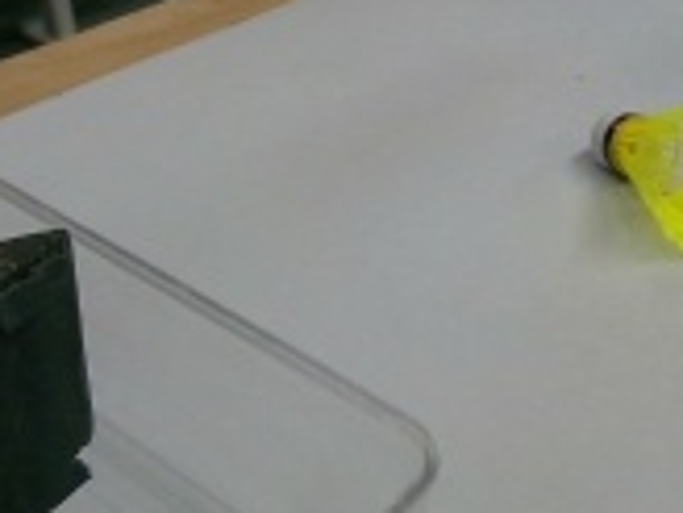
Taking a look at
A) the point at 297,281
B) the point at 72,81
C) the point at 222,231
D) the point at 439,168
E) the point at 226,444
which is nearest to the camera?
the point at 226,444

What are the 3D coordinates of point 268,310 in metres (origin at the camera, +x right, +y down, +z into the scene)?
(-0.025, 0.019, 0.334)

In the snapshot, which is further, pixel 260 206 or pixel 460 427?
pixel 260 206

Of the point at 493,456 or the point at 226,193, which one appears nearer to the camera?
the point at 493,456

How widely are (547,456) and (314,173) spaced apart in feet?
0.593

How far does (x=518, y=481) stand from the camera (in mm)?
268

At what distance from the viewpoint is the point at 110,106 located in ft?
1.503

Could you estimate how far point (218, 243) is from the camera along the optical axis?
367mm

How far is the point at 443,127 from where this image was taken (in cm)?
43.5

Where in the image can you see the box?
(189, 423)

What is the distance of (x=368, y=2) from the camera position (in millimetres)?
561

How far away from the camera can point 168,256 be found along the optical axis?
14.21 inches

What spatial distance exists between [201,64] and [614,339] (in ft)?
0.921

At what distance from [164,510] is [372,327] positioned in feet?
0.318

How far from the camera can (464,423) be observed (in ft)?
0.939

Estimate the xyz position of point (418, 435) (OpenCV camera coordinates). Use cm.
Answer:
(1.6, 3.6, 18.0)

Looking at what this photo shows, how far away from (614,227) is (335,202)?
0.118m

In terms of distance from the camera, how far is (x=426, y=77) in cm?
47.8
